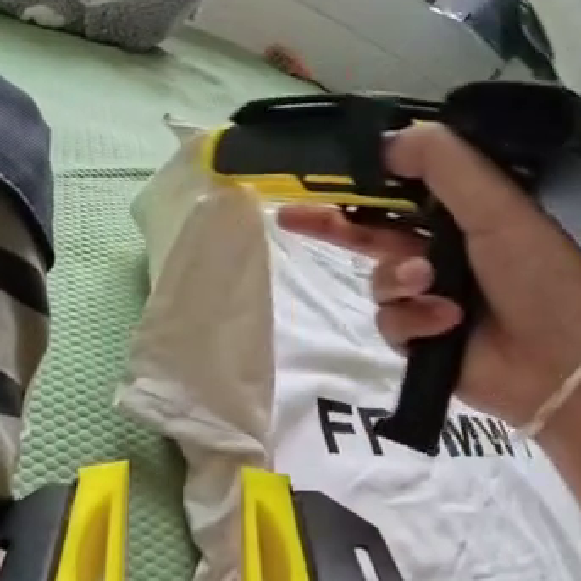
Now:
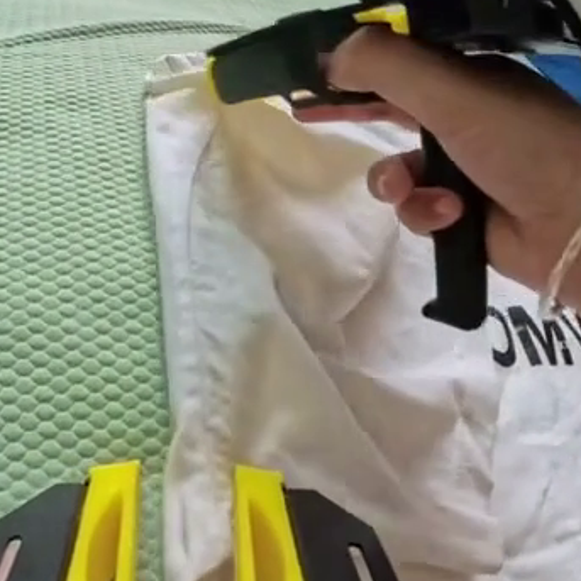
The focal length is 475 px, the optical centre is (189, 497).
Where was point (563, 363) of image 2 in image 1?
[475, 455]
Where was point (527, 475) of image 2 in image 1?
[447, 532]
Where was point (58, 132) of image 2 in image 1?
[126, 262]
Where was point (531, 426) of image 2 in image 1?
[450, 498]
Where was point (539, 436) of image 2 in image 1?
[456, 505]
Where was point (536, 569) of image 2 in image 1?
out of view
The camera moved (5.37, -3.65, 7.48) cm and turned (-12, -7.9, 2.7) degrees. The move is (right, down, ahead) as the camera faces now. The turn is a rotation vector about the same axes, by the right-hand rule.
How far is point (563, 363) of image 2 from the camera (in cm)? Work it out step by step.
Same point in image 1: (475, 455)
Lens distortion: too large to triangulate
Depth: about 24.3 cm
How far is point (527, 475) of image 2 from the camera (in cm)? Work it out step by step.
Same point in image 1: (447, 532)
Lens distortion: too large to triangulate
Depth: about 21.8 cm
